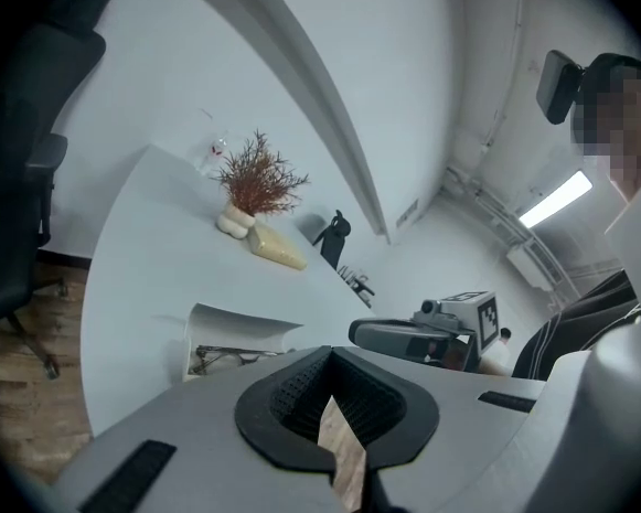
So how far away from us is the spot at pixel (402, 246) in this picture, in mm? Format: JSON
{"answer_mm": 3084}
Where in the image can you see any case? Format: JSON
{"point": [241, 322]}
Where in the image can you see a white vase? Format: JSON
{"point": [235, 221]}
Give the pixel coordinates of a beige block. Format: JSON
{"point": [277, 246]}
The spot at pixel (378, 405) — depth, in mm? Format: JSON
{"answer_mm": 57}
